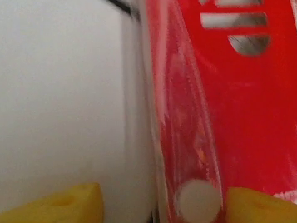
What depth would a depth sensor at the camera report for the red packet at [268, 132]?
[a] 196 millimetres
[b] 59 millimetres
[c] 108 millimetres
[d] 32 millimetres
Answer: [c]
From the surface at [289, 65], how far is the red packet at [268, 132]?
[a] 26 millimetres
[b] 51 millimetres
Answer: [a]
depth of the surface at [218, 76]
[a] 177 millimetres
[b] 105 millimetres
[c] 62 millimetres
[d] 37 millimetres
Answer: [b]
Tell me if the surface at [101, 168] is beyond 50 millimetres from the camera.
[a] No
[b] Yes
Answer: [b]
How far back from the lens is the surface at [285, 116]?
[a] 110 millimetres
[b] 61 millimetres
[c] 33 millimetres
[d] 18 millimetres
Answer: [a]
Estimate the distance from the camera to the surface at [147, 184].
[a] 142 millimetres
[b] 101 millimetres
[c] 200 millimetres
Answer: [b]
